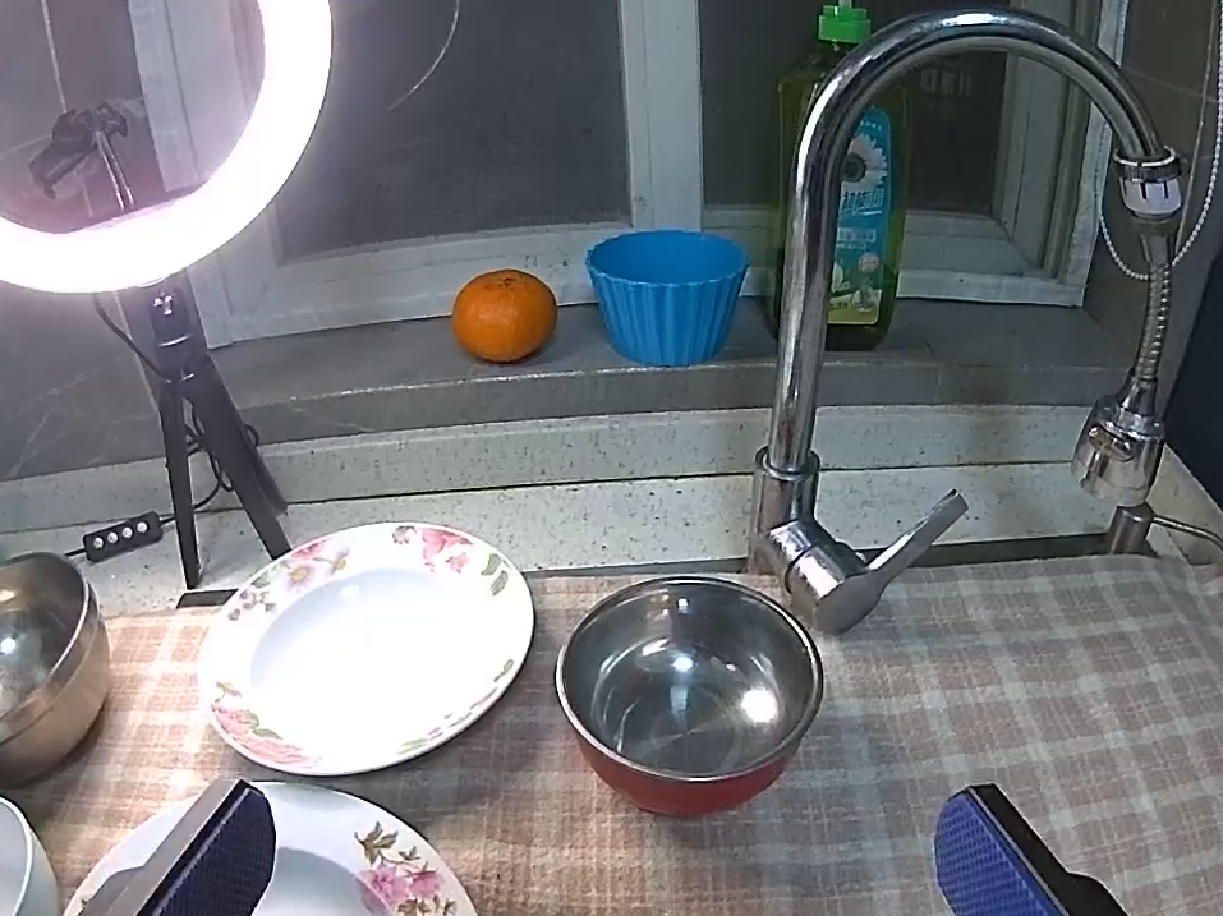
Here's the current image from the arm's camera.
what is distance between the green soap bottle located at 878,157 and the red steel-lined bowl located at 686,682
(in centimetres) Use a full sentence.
The distance of the green soap bottle located at 878,157 from the red steel-lined bowl located at 686,682 is about 35.7 centimetres.
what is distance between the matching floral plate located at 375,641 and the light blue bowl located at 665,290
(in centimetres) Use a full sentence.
The distance of the matching floral plate located at 375,641 from the light blue bowl located at 665,290 is about 27.9 centimetres.
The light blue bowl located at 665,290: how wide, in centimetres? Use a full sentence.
Edge to edge, the light blue bowl located at 665,290 spans 9.3 centimetres.
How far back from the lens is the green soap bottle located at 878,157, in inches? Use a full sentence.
In camera coordinates, the green soap bottle located at 878,157 has a depth of 17.5 inches.
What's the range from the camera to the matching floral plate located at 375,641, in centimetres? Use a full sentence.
Relative to the camera, the matching floral plate located at 375,641 sits at a depth of 42.6 centimetres.
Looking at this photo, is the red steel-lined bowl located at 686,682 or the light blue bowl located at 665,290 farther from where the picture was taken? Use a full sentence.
Between the red steel-lined bowl located at 686,682 and the light blue bowl located at 665,290, the one lying at greater depth is the light blue bowl.
